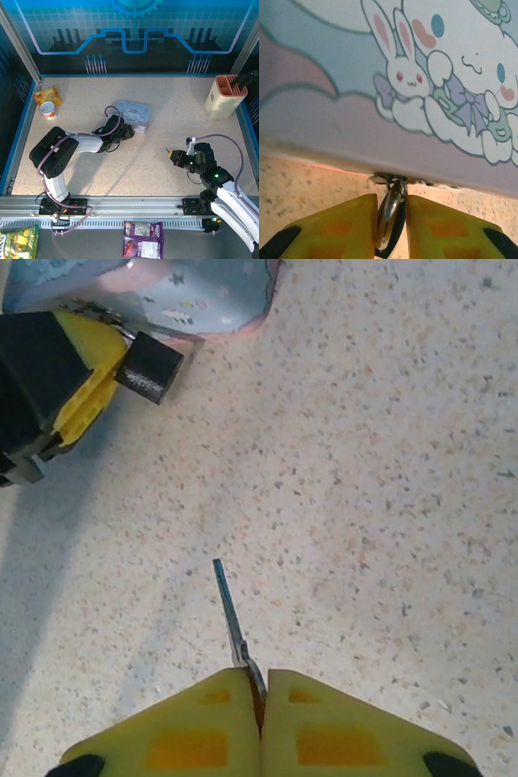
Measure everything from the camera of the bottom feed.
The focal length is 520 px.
Prompt: Find the depth of the padlock at (150, 376).
Options: 553 mm | 279 mm
Response: 279 mm

Prompt: Is it pixel (319, 755) or pixel (472, 609) that's farther from the camera?
Options: pixel (319, 755) | pixel (472, 609)
Response: pixel (472, 609)

Prompt: Say the depth of pixel (501, 271).
Options: 289 mm | 171 mm
Response: 171 mm

Prompt: depth of pixel (472, 626)
Options: 161 mm | 350 mm
Response: 161 mm

Prompt: Determine whether pixel (82, 555) or pixel (117, 763) is closer to the camera.
Options: pixel (117, 763) | pixel (82, 555)
Response: pixel (117, 763)

Prompt: How far off is pixel (450, 643) from whoever took this picture?
Options: 165 mm | 117 mm
Response: 165 mm

